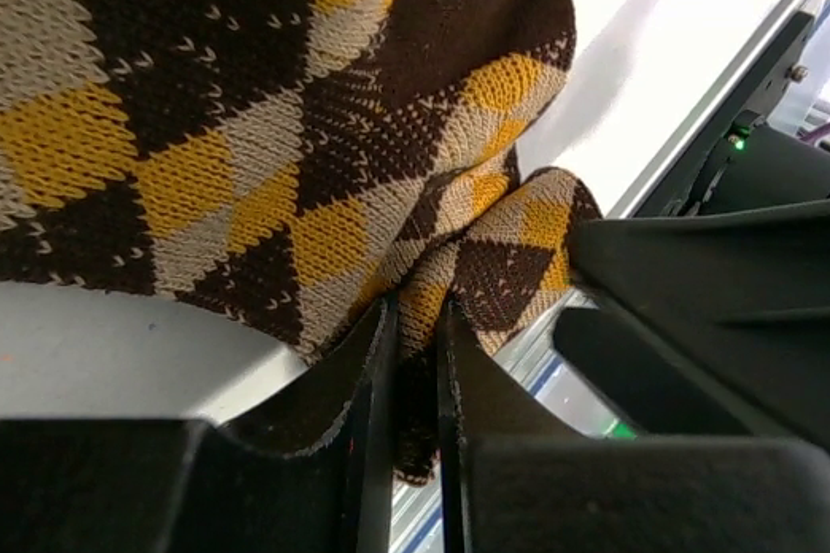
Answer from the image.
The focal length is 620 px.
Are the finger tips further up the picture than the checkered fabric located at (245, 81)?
No.
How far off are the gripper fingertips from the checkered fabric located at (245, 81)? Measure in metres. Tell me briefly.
About 0.083m.
